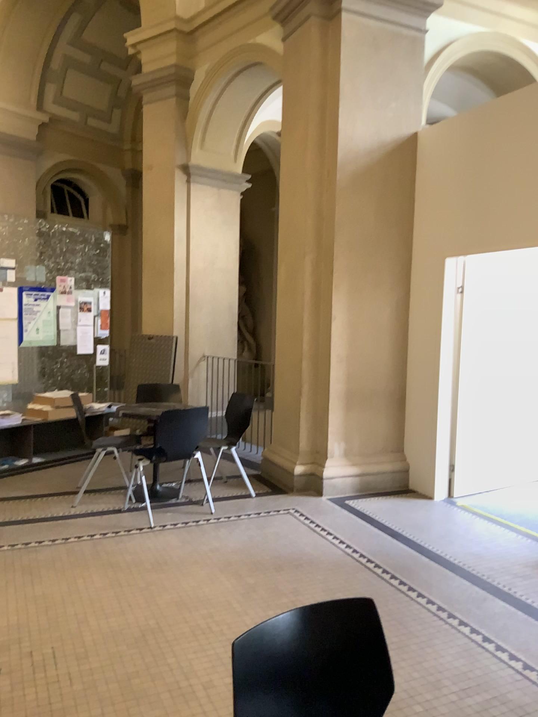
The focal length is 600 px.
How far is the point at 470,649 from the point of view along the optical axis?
8.77 feet

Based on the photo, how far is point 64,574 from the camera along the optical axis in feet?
10.9

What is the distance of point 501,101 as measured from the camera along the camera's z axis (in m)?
4.28

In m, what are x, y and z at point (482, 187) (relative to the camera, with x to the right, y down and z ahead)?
(1.58, -1.26, 4.45)

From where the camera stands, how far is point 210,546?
3.79 metres

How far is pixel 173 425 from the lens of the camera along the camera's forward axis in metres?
4.22

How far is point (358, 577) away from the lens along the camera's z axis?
11.2 ft

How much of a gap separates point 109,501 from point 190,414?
1021mm

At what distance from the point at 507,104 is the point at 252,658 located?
4.20m

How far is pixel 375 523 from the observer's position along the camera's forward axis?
4285mm

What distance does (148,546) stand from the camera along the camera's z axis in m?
3.75

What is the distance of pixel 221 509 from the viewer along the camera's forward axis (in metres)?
4.50

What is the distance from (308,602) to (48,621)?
4.24 ft

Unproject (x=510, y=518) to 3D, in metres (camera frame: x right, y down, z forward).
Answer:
(1.73, 1.16, 4.28)

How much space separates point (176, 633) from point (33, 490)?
245 cm

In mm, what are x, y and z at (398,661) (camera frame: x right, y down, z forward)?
(552, 1316, 2570)
